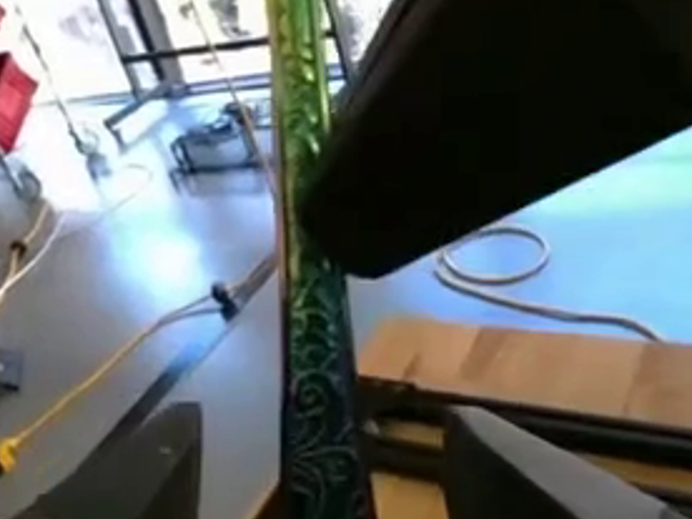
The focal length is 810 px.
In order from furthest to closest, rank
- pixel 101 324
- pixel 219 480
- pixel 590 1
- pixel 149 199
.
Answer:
pixel 149 199 → pixel 101 324 → pixel 219 480 → pixel 590 1

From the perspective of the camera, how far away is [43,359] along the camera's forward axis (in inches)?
92.48

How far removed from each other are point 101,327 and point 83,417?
449 mm

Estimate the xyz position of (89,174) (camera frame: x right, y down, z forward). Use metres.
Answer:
(-1.196, -0.396, 3.667)

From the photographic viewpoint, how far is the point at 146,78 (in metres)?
3.887

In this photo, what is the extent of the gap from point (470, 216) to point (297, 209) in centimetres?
1.8

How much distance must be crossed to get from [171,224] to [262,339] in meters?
0.963

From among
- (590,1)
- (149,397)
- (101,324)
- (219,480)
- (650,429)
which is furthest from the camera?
(101,324)

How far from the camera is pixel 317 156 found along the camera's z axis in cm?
8.9

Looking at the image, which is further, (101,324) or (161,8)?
(161,8)

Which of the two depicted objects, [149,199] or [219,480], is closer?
[219,480]

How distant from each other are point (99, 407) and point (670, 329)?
1.376 meters

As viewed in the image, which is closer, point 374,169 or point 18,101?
point 374,169

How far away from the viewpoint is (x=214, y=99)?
377.7 cm

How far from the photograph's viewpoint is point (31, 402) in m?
2.156

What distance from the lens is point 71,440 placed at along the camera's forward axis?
77.33 inches

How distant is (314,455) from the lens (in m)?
0.091

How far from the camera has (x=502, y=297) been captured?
2.042m

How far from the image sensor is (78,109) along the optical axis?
12.962ft

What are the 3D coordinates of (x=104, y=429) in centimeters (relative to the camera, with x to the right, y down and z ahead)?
(-61.6, 43.2, 197.8)

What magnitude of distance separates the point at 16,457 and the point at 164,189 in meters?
1.561

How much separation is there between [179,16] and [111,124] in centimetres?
61.2

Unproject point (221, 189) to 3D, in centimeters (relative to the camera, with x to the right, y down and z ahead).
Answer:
(-49.0, -27.1, 313.3)
